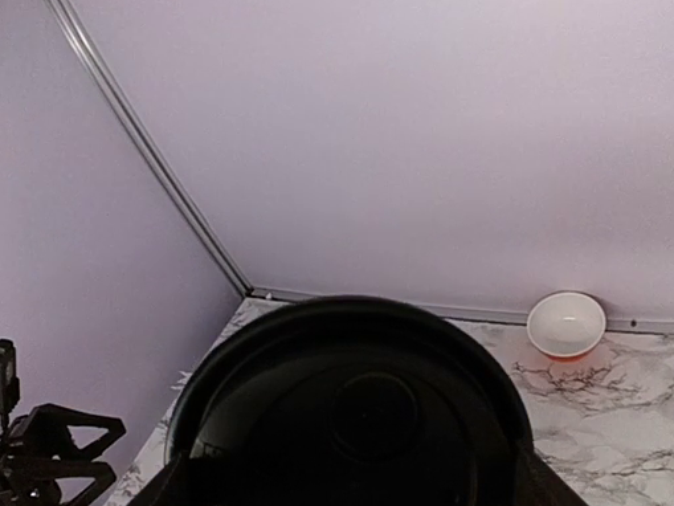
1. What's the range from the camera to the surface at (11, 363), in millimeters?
Looking through the camera, the surface at (11, 363) is about 285 mm away.
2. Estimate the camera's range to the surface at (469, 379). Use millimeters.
From the lens, the surface at (469, 379) is about 91 mm away.
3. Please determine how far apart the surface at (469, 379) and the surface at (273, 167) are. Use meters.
A straight line from the surface at (469, 379) to the surface at (273, 167) would be 0.713 m long.
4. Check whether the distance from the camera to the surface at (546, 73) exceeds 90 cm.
No
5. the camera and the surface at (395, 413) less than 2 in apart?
No
